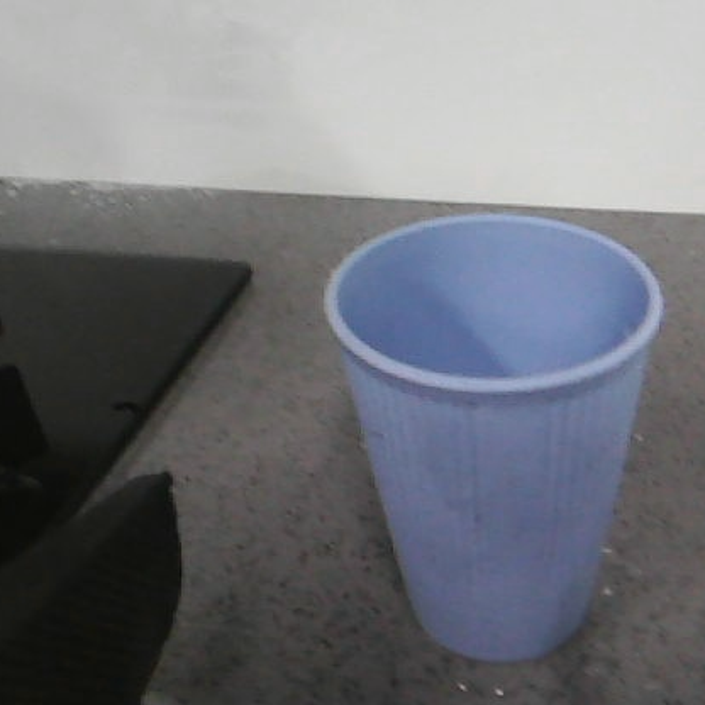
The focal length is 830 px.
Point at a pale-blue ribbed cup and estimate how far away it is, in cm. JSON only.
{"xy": [497, 334], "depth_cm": 24.0}
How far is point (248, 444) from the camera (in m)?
0.320
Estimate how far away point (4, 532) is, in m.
0.273
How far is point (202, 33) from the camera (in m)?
0.471
